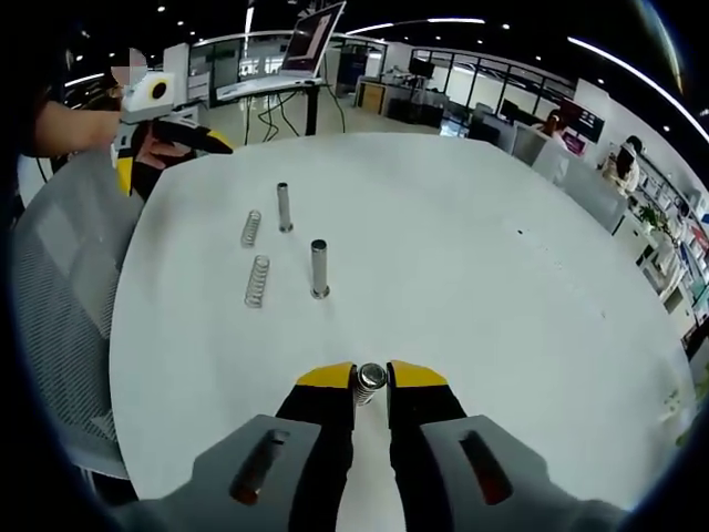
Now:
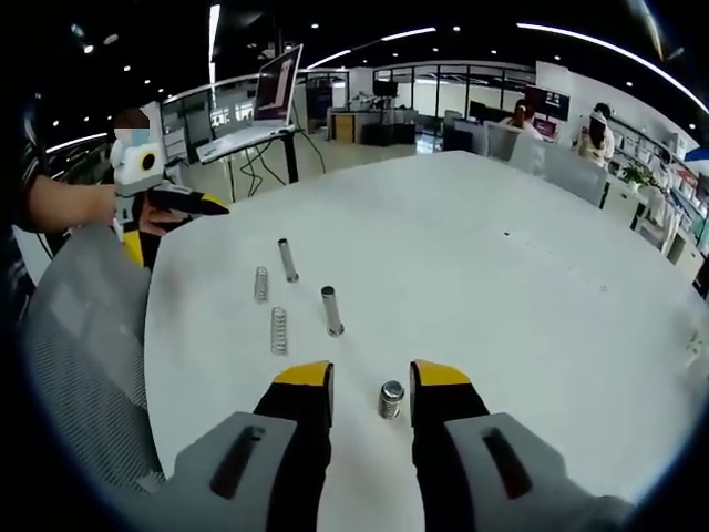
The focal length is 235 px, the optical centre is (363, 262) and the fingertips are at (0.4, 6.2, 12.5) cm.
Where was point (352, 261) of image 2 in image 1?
[353, 220]
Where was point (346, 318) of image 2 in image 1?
[332, 279]
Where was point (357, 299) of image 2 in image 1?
[348, 261]
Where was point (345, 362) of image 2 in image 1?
[323, 329]
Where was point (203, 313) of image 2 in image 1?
[185, 250]
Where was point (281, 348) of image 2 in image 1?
[255, 301]
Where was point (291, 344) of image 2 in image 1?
[268, 297]
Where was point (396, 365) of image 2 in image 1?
[376, 343]
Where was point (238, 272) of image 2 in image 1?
[231, 213]
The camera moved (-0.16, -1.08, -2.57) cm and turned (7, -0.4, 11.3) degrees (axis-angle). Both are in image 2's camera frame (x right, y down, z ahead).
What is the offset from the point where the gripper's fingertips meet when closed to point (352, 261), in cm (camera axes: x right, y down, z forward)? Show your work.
In image 1: (353, 220)
Lens distortion: small
Without the rotation = (353, 220) rotated by (-7, 0.4, -11.3) degrees = (350, 252)
Shift in y = 252 - 261 = -9 px, too small to triangulate
Depth by eye ≈ 32.0 cm
Right of the camera = (x - centre x) · depth / focal length = (352 - 363) · 32.0 / 235 = -1.5 cm
Down from the camera = (y - centre y) · depth / focal length = (261 - 262) · 32.0 / 235 = -0.1 cm
From the fingertips = (right, down, depth) - fingertips = (-1.5, -0.1, 32.0) - (0.4, 6.2, 12.5) = (-1.9, -6.3, 19.5) cm
Between the fingers? no
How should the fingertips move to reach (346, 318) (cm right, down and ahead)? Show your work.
In image 1: (332, 279)
Lens distortion: small
Without the rotation = (332, 279) rotated by (-7, 0.4, -11.3) degrees = (340, 314)
Shift in x = 340 - 346 = -6 px, too small to triangulate
Depth by eye ≈ 24.3 cm
Right of the camera = (x - centre x) · depth / focal length = (346 - 363) · 24.3 / 235 = -1.8 cm
Down from the camera = (y - centre y) · depth / focal length = (318 - 262) · 24.3 / 235 = 5.8 cm
From the fingertips = (right, down, depth) - fingertips = (-1.8, 5.8, 24.3) - (0.4, 6.2, 12.5) = (-2.2, -0.4, 11.8) cm
Between the fingers? no
